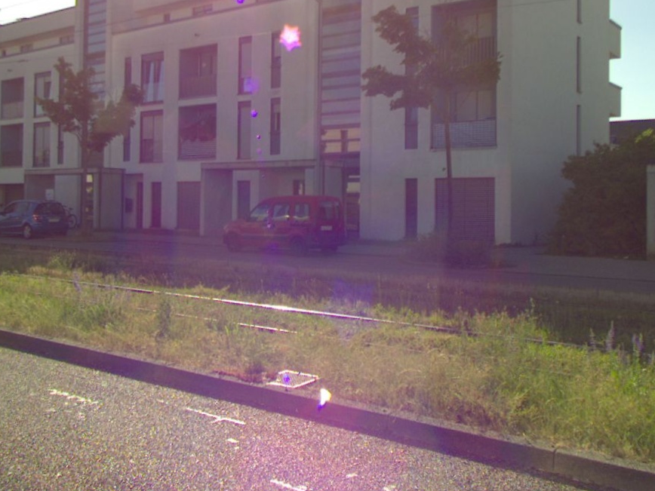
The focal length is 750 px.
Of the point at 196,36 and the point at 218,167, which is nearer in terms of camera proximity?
the point at 218,167

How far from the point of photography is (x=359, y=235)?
96.2ft

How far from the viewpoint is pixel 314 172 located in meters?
30.6

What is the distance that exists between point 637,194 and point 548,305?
40.5 feet

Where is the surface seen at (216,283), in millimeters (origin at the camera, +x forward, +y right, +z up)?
(13776, -2042, -687)

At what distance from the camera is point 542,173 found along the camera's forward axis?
28.5 meters

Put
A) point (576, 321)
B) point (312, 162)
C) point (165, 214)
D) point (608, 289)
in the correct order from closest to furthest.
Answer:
point (576, 321)
point (608, 289)
point (312, 162)
point (165, 214)

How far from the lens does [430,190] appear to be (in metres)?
27.7

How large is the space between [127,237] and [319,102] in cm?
1000

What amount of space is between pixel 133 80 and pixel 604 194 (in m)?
23.3

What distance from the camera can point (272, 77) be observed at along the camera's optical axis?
31646 millimetres

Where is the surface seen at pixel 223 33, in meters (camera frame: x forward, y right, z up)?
(33.18, -4.69, 9.30)

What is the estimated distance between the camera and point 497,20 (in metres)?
26.0

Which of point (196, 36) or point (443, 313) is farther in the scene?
point (196, 36)

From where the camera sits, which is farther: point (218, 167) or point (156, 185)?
point (156, 185)

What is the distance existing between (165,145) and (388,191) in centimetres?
1239

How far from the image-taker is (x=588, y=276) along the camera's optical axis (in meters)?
17.5

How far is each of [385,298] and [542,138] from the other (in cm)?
1816

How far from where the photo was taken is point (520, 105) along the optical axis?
26516 mm

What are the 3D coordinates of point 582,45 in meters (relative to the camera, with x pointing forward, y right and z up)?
(32.29, 10.67, 8.21)

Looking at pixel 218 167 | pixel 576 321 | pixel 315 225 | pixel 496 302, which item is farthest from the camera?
pixel 218 167

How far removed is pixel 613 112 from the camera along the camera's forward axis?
36244mm

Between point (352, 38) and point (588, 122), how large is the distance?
423 inches
